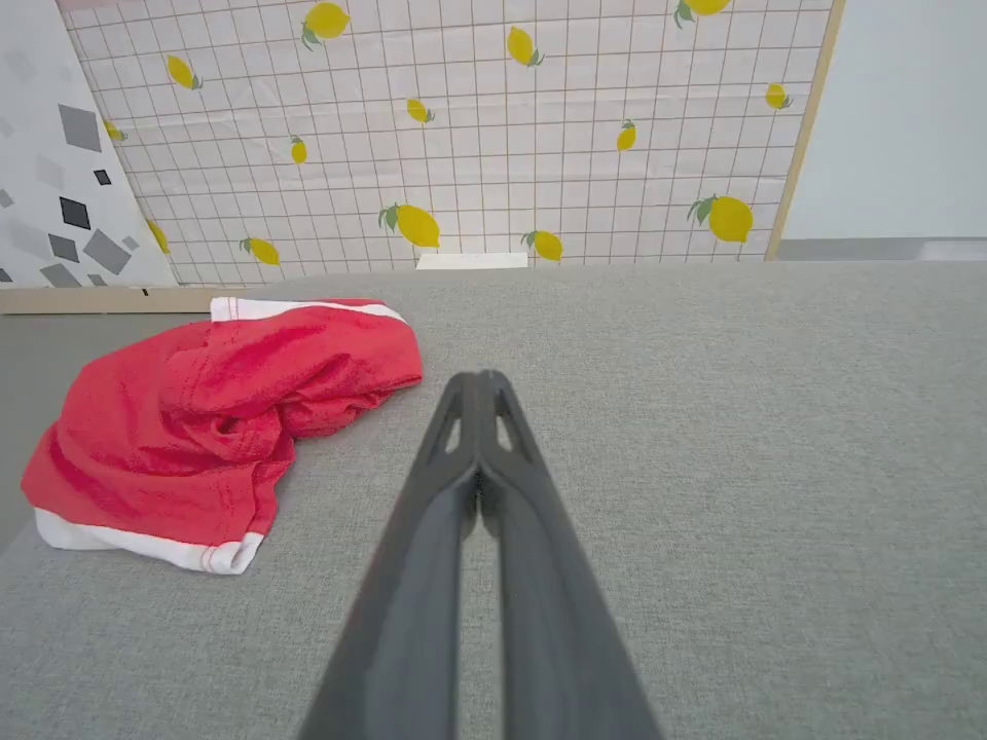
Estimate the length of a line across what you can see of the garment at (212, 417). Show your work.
True span ≈ 19.3 cm
Edges: (88, 551), (319, 302)
Span in the image = √((319 - 88)² + (551 - 302)²) = 340 px
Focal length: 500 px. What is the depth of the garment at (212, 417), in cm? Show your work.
Depth = focal length · true span / span in the image = 500 · 19.3 / 340 = 28.4 cm
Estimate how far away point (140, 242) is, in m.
1.064
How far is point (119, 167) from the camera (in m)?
0.963
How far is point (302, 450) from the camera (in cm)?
30.3
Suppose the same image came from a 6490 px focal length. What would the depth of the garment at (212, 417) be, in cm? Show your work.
Depth = focal length · true span / span in the image = 6490 · 19.3 / 340 = 368.4 cm
